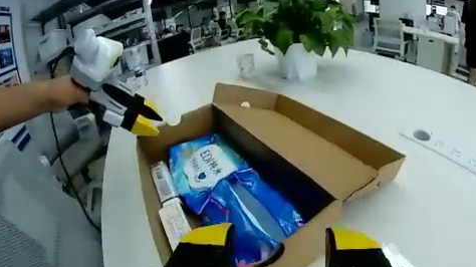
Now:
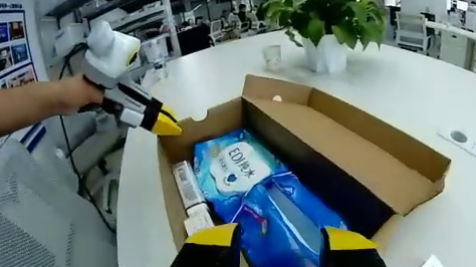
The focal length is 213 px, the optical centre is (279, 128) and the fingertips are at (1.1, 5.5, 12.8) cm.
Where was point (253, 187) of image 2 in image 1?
[219, 182]
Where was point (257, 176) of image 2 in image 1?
[223, 173]
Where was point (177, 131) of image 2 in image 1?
[154, 133]
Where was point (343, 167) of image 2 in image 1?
[293, 161]
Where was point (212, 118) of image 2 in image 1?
[185, 123]
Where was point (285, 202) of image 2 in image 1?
[245, 194]
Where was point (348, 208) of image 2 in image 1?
[300, 198]
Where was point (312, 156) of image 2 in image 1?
[270, 154]
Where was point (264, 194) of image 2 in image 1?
[227, 187]
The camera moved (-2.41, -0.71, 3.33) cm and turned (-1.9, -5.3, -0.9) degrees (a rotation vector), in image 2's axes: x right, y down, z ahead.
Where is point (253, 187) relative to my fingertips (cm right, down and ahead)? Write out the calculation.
Same point in image 1: (219, 182)
Lens distortion: too large to triangulate
Estimated depth ≈ 22.7 cm
Right of the camera ≈ -2.8 cm
Down from the camera ≈ 6.5 cm
From the fingertips = (right, down, depth) − fingertips = (-2.8, 6.5, 22.7) − (1.1, 5.5, 12.8) = (-3.9, 1.0, 9.9) cm
If I closed now, would that point be between the fingertips? no
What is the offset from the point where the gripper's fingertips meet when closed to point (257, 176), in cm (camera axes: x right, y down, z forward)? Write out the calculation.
Same point in image 1: (223, 173)
Lens distortion: too large to triangulate
Estimated depth ≈ 26.5 cm
Right of the camera = (x − centre x) × depth / focal length = (257 − 279) × 26.5 / 213 = -2.7 cm
Down from the camera = (y − centre y) × depth / focal length = (176 − 128) × 26.5 / 213 = 6.0 cm
From the fingertips = (right, down, depth) − fingertips = (-2.7, 6.0, 26.5) − (1.1, 5.5, 12.8) = (-3.8, 0.5, 13.7) cm
If I closed now, would that point be between the fingertips? no
